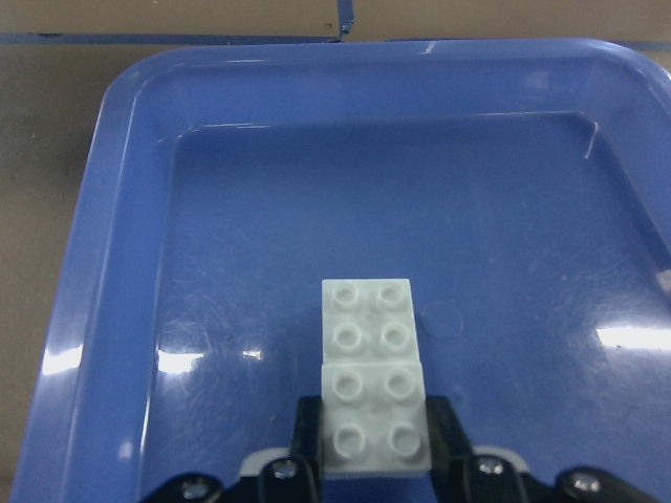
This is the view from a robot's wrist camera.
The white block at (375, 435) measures 3.1 centimeters across.
